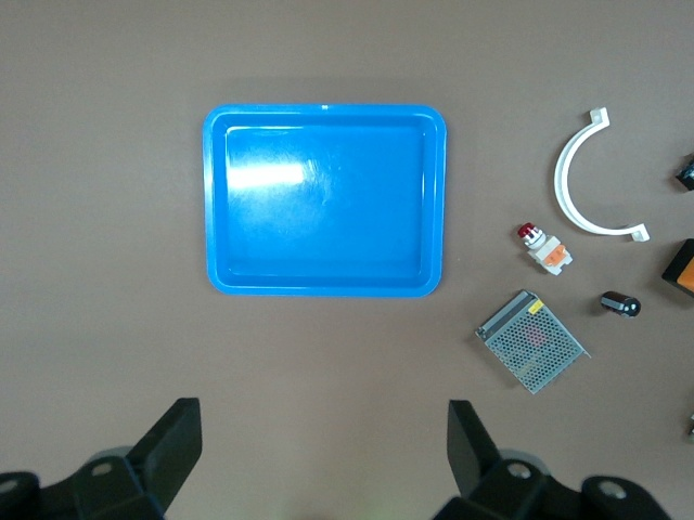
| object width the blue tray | 33 cm |
